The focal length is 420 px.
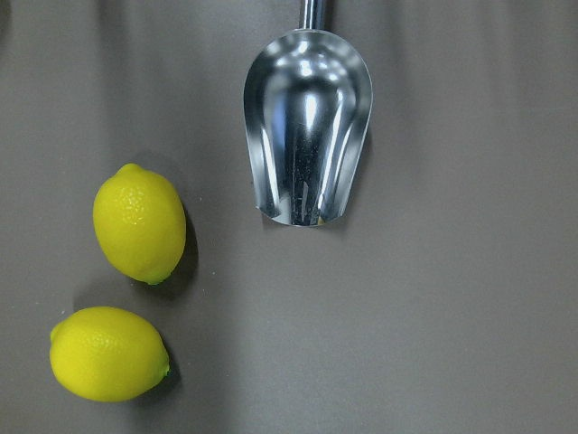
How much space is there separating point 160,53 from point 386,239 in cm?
25.0

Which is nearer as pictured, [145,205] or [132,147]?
[145,205]

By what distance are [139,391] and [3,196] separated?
0.209 meters

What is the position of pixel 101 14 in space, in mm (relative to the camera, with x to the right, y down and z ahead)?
(-163, -174, 361)

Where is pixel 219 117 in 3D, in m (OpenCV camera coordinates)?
(-0.060, -0.084, 0.358)

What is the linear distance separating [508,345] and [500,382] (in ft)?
0.103

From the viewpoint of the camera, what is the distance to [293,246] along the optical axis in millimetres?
357

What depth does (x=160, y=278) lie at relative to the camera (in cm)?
32.2

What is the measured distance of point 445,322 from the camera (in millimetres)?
354

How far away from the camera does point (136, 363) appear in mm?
312

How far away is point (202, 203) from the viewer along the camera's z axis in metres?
0.360

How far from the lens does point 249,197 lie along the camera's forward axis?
0.358m

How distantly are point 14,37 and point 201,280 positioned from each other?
269 mm

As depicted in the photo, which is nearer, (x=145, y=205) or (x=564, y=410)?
(x=145, y=205)

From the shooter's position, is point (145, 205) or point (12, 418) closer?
point (145, 205)

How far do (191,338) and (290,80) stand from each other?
23.0 cm

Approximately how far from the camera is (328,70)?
12.28 inches

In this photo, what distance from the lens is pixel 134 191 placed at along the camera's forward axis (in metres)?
0.302

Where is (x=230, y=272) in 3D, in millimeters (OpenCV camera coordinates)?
(-51, 49, 360)

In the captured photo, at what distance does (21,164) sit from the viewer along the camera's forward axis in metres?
0.365

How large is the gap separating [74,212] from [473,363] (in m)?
0.367
